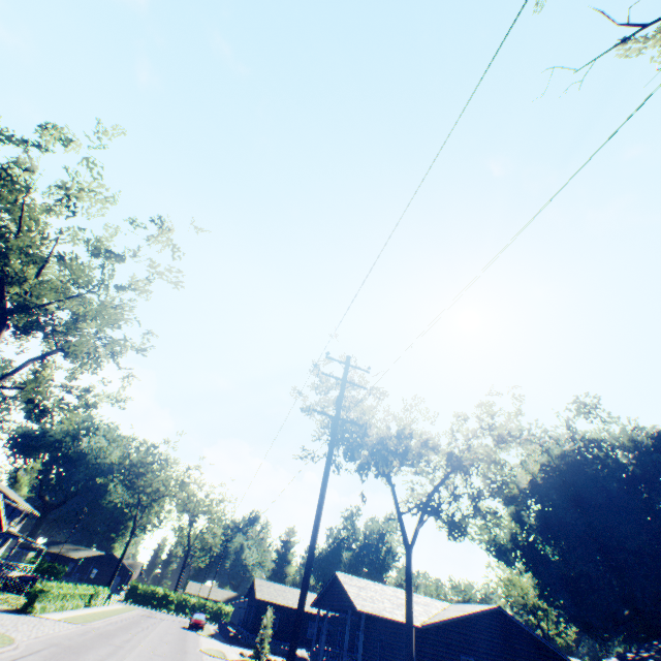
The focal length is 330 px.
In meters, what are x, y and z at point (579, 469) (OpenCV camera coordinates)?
(25.85, 14.40, 34.25)

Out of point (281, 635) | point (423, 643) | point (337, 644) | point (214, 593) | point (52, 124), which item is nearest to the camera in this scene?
point (52, 124)

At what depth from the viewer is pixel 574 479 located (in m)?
34.2

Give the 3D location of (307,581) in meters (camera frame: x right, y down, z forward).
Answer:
(-0.65, 7.03, 9.23)

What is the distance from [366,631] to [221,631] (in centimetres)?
2766

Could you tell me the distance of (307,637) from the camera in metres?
41.7

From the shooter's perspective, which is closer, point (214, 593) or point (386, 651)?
point (386, 651)

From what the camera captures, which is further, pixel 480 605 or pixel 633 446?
pixel 633 446

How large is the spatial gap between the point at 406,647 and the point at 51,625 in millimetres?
22774

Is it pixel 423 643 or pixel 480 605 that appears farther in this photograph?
pixel 480 605

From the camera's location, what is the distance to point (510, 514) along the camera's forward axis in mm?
35250

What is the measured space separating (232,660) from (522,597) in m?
65.3

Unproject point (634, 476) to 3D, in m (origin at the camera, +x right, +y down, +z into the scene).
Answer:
(28.96, 13.92, 31.47)

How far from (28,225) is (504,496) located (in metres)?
31.0

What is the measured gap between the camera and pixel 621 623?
2997cm

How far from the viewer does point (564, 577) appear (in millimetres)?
30625

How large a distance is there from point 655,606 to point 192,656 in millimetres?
39164

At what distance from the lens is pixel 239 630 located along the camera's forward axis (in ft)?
160

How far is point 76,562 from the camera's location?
233ft

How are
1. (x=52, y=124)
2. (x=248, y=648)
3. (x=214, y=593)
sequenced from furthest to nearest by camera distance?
(x=214, y=593) > (x=248, y=648) > (x=52, y=124)

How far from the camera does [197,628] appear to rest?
4122cm

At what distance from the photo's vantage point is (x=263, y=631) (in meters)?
29.3

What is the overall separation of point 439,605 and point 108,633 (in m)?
24.9
